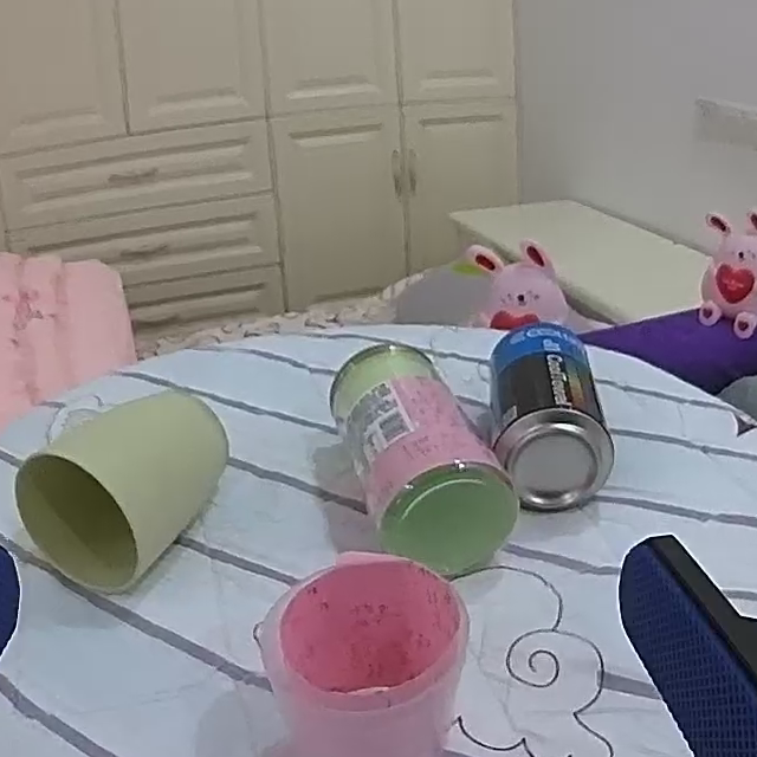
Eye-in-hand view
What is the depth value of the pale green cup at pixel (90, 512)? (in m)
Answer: Along the camera's viewing axis, the pale green cup at pixel (90, 512) is 0.372 metres out.
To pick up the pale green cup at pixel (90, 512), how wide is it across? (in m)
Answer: The physical width of the pale green cup at pixel (90, 512) comes out to 0.071 metres.
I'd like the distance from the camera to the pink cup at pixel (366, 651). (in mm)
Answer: The pink cup at pixel (366, 651) is at a depth of 254 millimetres.
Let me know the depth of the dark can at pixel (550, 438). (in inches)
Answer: Measured from the camera, the dark can at pixel (550, 438) is 13.6 inches away.
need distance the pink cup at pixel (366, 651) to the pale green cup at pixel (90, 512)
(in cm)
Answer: The pale green cup at pixel (90, 512) lies at a distance from the pink cup at pixel (366, 651) of about 18.4 centimetres.
